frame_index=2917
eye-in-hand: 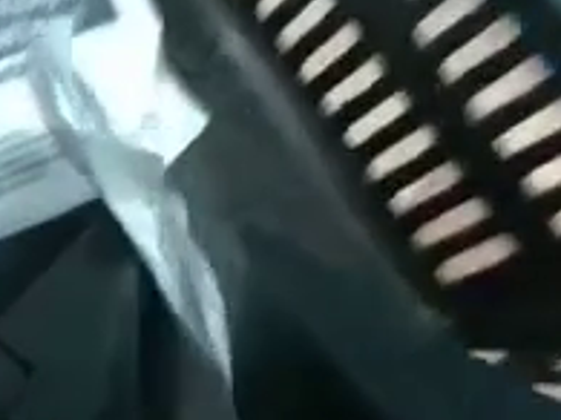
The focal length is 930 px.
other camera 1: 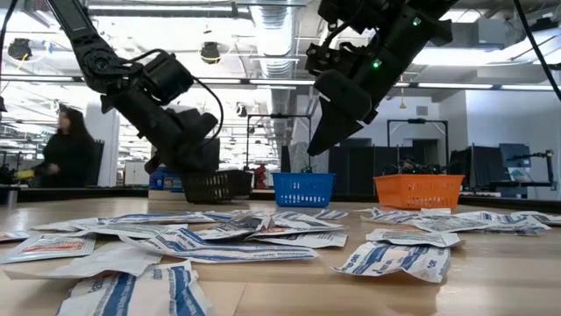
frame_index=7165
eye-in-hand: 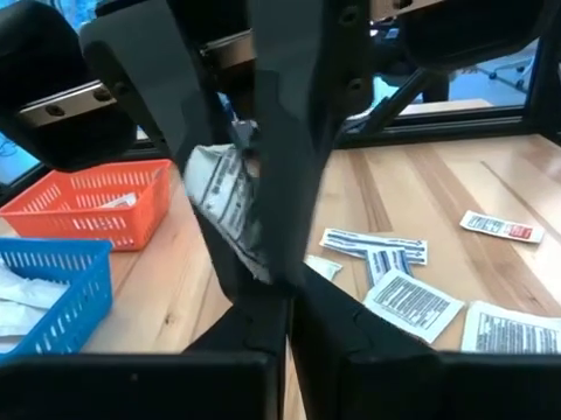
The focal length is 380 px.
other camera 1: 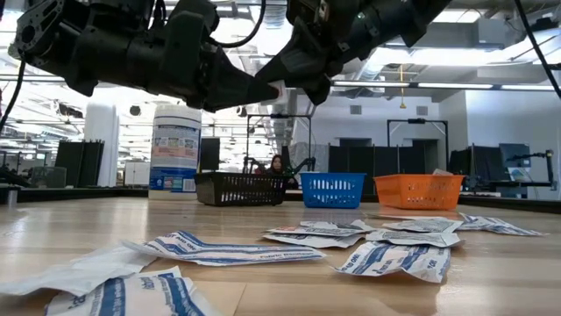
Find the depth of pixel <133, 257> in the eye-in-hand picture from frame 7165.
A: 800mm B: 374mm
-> B: 374mm
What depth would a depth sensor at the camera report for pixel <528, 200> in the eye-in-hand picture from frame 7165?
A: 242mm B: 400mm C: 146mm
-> B: 400mm
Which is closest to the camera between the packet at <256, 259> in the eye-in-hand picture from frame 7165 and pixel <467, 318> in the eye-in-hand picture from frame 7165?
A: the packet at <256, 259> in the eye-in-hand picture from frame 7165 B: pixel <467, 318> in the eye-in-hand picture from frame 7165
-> A: the packet at <256, 259> in the eye-in-hand picture from frame 7165
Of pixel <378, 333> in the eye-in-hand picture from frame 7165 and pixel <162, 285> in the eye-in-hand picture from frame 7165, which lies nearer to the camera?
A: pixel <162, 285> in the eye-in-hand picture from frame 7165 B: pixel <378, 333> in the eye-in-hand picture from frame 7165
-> B: pixel <378, 333> in the eye-in-hand picture from frame 7165
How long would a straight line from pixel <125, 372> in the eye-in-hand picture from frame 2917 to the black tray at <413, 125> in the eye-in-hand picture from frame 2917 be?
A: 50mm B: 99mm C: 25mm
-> B: 99mm
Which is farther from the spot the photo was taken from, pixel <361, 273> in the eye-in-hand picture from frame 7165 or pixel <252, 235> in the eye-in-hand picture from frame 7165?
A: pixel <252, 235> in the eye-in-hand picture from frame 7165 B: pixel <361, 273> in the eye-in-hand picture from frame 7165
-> B: pixel <361, 273> in the eye-in-hand picture from frame 7165
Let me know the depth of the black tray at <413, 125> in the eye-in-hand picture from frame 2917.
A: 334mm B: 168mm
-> B: 168mm
